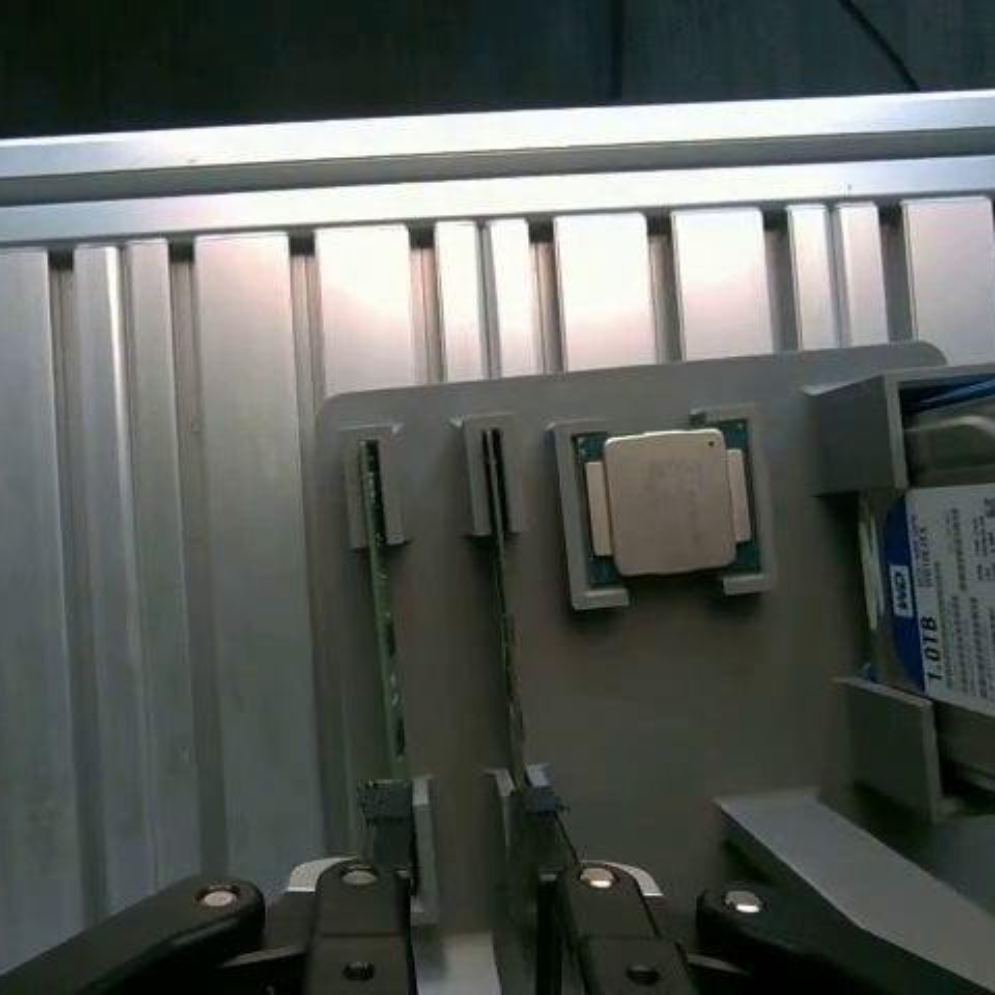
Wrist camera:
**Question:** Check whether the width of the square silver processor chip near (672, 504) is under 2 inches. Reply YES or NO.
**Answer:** YES

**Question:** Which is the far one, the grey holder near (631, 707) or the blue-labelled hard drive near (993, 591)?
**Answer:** grey holder

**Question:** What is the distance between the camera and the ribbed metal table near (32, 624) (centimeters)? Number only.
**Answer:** 26

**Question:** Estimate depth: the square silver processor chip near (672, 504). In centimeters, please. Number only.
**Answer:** 25

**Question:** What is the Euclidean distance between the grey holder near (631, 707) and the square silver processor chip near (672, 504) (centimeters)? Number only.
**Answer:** 7

